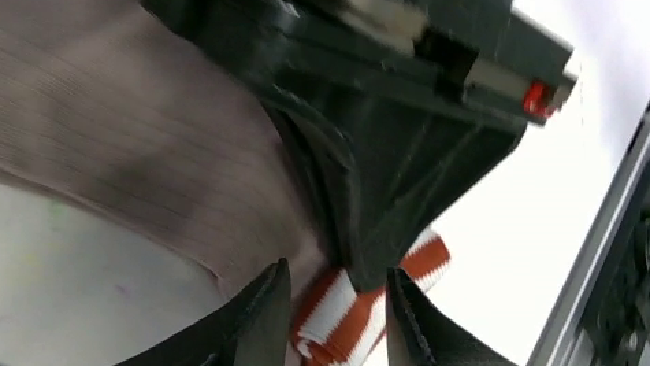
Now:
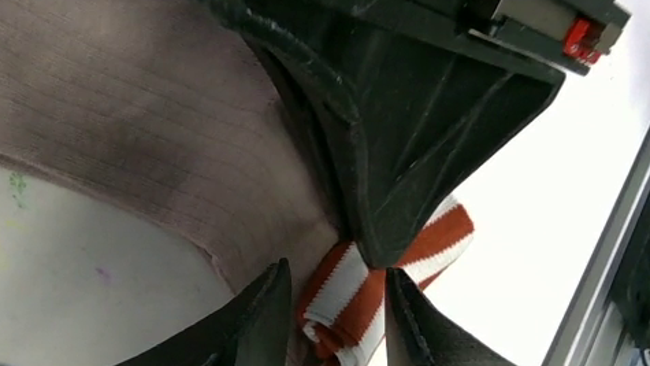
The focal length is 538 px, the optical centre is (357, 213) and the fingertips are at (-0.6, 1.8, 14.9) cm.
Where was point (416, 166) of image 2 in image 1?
[400, 202]
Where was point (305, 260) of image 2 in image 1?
[300, 283]
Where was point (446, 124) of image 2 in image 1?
[426, 167]
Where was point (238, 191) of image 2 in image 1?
[242, 220]
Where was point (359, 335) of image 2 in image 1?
[347, 352]
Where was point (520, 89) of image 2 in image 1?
[488, 139]
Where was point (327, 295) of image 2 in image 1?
[319, 316]
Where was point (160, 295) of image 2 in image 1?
[171, 310]
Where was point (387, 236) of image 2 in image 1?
[374, 263]
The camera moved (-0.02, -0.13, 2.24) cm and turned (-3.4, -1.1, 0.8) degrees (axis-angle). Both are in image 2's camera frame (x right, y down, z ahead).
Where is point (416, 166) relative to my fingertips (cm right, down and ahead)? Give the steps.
Match in image 1: (400, 202)
Lens distortion: small
With the camera's turn undone = (400, 202) rotated by (3.4, 1.1, -0.8) degrees = (410, 169)
Disparity in x = 410 - 416 = -6 px, too small to triangulate
Depth ≈ 13.8 cm
Right of the camera = (x - centre x) * depth / focal length = (416 - 357) * 13.8 / 538 = 1.5 cm
Down from the camera = (y - centre y) * depth / focal length = (166 - 213) * 13.8 / 538 = -1.2 cm
Offset = (right, down, depth) - fingertips = (1.5, -1.2, 13.8) - (-0.6, 1.8, 14.9) = (2.1, -3.0, -1.1) cm
Would closing now pinch that exact spot? no
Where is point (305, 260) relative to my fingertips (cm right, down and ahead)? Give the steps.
Match in image 1: (300, 283)
Lens distortion: small
With the camera's turn undone = (300, 283) rotated by (3.4, 1.1, -0.8) degrees = (311, 251)
Disparity in y = 251 - 260 = -9 px, too small to triangulate
Depth ≈ 17.4 cm
Right of the camera = (x - centre x) * depth / focal length = (305 - 357) * 17.4 / 538 = -1.7 cm
Down from the camera = (y - centre y) * depth / focal length = (260 - 213) * 17.4 / 538 = 1.5 cm
Offset = (right, down, depth) - fingertips = (-1.7, 1.5, 17.4) - (-0.6, 1.8, 14.9) = (-1.1, -0.3, 2.5) cm
Would closing now pinch that exact spot? no
